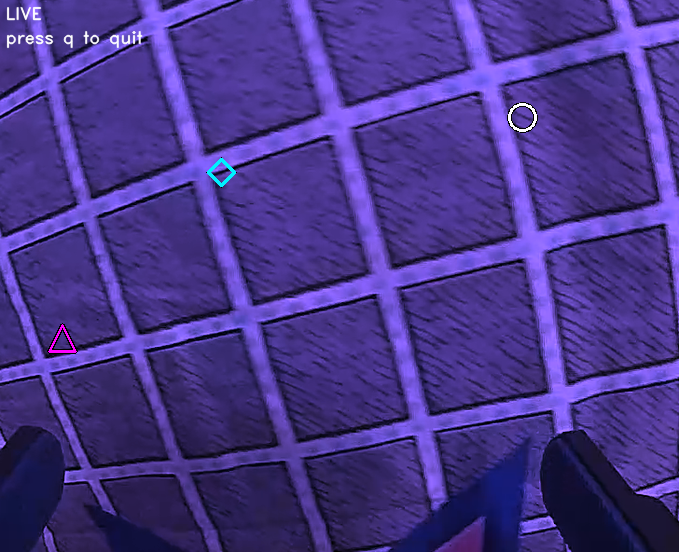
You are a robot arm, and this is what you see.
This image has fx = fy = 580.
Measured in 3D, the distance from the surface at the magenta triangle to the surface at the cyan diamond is 7.8 centimeters.
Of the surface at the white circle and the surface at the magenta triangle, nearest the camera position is the surface at the white circle.
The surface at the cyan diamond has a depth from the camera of 15.0 centimeters.
